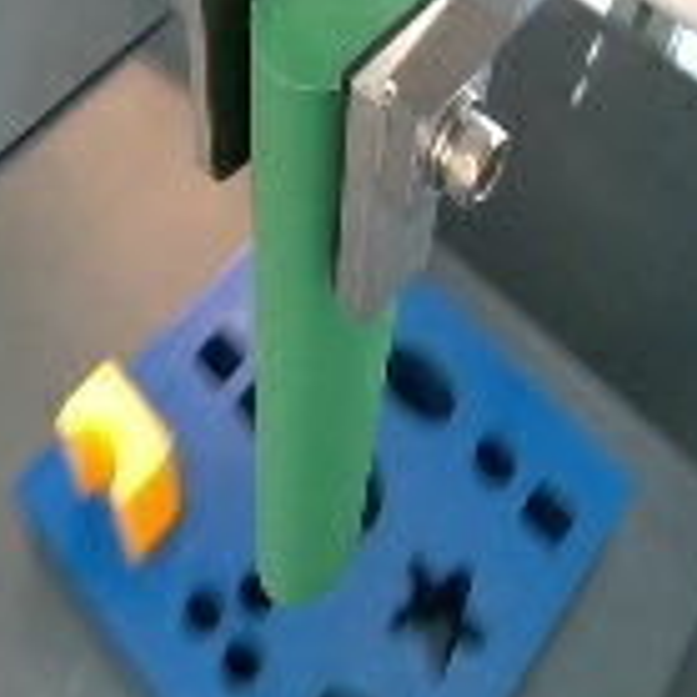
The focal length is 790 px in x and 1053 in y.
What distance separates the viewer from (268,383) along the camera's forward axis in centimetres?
17.8

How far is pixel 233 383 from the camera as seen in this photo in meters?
0.42

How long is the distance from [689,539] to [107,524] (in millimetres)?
326

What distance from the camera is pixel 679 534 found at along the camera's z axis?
46.8 cm

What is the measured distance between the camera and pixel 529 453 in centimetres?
42.4

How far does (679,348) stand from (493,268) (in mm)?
117

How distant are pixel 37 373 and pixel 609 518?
33.6 centimetres

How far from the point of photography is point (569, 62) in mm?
449

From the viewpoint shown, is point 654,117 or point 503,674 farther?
point 654,117

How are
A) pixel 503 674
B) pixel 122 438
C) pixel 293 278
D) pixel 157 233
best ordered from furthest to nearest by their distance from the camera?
pixel 157 233 → pixel 503 674 → pixel 122 438 → pixel 293 278

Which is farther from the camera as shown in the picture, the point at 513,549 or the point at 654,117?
the point at 654,117

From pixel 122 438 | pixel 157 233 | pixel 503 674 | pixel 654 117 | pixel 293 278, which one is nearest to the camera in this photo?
pixel 293 278

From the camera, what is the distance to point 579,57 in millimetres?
445

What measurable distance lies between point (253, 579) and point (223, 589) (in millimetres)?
17

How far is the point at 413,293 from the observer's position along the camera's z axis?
1.518 feet

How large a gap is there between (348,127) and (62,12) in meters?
0.52

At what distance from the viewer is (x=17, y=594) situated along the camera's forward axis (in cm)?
41.4

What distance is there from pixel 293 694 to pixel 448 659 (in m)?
0.09

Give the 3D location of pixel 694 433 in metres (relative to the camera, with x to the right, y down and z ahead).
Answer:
(0.202, 0.038, 0.479)

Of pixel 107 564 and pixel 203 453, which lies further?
pixel 203 453

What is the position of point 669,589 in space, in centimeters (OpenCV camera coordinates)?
(17.7, 10.1, 45.2)

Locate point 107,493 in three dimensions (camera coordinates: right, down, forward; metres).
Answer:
(-0.123, 0.056, 0.391)

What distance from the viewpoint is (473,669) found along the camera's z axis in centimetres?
37.2
